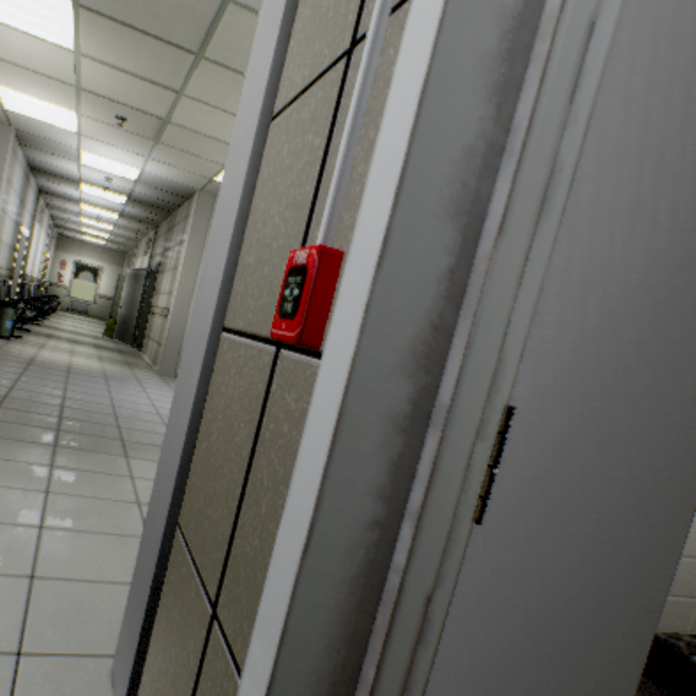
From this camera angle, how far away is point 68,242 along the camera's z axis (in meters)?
24.8

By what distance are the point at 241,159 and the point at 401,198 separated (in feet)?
2.84

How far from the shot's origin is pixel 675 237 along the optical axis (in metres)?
0.88

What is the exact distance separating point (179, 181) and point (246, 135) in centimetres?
880

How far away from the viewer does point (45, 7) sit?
4677 mm

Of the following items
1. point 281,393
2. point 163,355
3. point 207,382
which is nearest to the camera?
point 281,393

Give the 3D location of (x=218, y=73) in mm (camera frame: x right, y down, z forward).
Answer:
(-1196, -2438, 5222)

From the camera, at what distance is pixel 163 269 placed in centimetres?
1228

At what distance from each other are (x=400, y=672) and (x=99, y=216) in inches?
678

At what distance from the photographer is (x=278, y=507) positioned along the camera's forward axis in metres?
0.83

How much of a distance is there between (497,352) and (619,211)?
0.28m

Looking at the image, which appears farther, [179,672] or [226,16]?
[226,16]

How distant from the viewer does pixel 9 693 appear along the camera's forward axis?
4.50 ft

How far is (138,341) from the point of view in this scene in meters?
14.4

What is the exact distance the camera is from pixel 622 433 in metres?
0.88

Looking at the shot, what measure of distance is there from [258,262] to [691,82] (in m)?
0.76

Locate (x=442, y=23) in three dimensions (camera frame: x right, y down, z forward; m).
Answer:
(0.10, -0.37, 0.70)

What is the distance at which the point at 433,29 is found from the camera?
0.71 meters

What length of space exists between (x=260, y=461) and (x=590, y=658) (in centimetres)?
60

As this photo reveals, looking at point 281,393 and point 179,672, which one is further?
point 179,672

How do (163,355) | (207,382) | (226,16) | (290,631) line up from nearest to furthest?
(290,631)
(207,382)
(226,16)
(163,355)

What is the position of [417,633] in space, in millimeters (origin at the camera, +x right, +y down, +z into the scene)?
(91, 385, 741)

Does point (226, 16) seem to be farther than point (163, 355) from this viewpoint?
No
